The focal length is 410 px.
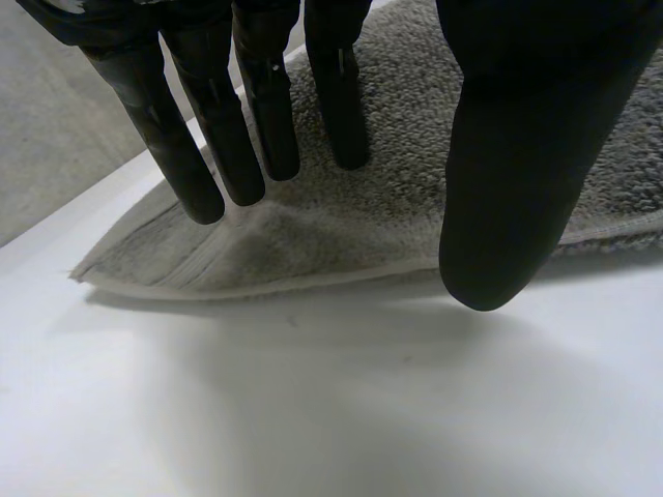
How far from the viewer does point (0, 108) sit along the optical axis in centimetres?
48.4

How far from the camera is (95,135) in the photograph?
0.559 meters

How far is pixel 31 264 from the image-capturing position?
0.435 m

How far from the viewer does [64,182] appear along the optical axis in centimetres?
53.9

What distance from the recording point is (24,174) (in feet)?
1.662

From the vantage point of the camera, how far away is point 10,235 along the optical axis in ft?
1.646

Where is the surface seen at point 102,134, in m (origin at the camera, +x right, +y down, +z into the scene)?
(-0.323, -0.165, 0.565)

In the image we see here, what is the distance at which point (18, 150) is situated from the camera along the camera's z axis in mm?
500

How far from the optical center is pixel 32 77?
50.2 cm

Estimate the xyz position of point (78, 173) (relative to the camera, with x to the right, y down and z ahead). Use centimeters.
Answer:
(-34.6, -10.7, 54.9)

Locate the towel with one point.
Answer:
[311, 238]
